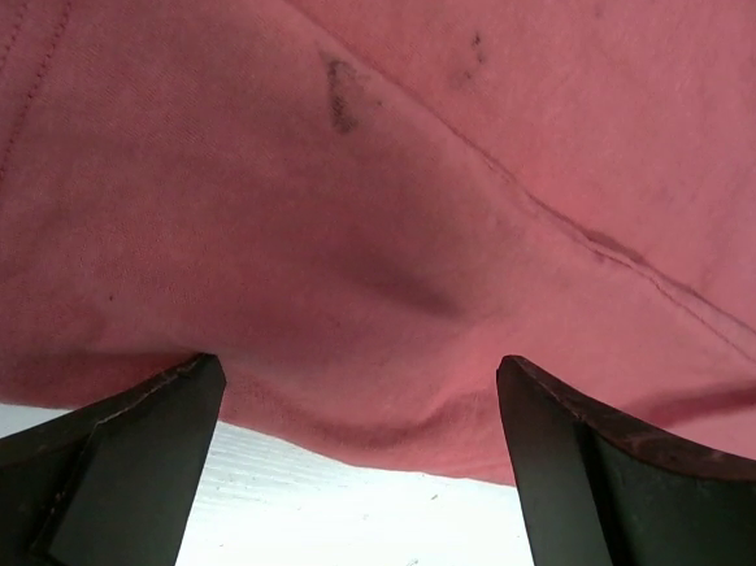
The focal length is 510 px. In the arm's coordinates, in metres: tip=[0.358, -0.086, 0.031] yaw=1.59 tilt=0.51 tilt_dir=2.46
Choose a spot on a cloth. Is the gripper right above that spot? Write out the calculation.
Cloth: at (356, 196)
Where the gripper would land: (345, 346)
Offset right in the picture ≈ 0.004 m
Offset up in the picture ≈ 0.047 m
Picture right, in the arm's axes = (cos(yaw), sin(yaw)) = (cos(1.59), sin(1.59)) = (-0.019, 1.000)
Picture up, in the arm's axes = (-sin(yaw), cos(yaw)) = (-1.000, -0.019)
Move = offset right * picture right + offset up * picture up = 0.004 * (-0.019, 1.000) + 0.047 * (-1.000, -0.019) = (-0.047, 0.003) m
Goal = tip + move = (0.358, -0.086) + (-0.047, 0.003) = (0.311, -0.083) m
Length of the move = sqrt((-0.047)^2 + 0.003^2) = 0.047 m
Lined up (within 0.02 m)? 0.047 >= 0.02, so no
